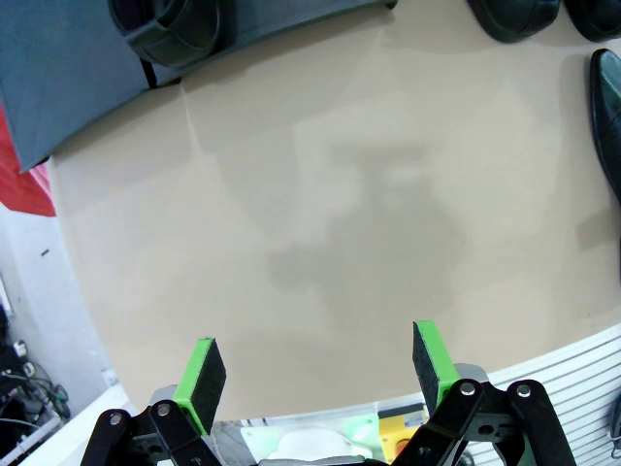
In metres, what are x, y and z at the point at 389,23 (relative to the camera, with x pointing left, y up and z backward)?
(-0.073, 0.203, -0.283)

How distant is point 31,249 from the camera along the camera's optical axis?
5.094ft

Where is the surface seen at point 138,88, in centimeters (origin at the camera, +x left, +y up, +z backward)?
(15.5, 13.4, -26.8)

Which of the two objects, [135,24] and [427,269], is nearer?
[135,24]

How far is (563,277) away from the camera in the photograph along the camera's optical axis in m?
0.298

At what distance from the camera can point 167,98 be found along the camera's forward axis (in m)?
0.331

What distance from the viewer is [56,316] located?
63.47 inches

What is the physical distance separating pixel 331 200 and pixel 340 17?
7.04 inches

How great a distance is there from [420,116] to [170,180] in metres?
0.258

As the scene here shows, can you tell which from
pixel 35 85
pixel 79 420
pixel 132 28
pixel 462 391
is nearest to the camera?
pixel 462 391

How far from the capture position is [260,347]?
36.6cm

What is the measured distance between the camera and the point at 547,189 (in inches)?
11.27

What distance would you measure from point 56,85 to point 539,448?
43.3 cm

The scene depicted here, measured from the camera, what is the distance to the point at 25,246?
1.558 meters

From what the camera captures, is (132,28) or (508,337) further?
(508,337)

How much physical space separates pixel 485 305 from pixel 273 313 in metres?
0.217

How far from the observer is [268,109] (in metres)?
0.318

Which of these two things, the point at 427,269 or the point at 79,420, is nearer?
the point at 427,269

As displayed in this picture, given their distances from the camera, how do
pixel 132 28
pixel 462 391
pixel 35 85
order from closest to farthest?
pixel 462 391 → pixel 132 28 → pixel 35 85

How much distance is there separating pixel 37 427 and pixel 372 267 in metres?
2.810

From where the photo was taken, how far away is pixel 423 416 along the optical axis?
46.1 cm

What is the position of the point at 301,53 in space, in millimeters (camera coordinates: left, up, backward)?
(10, 176, -302)

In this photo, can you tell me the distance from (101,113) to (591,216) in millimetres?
498
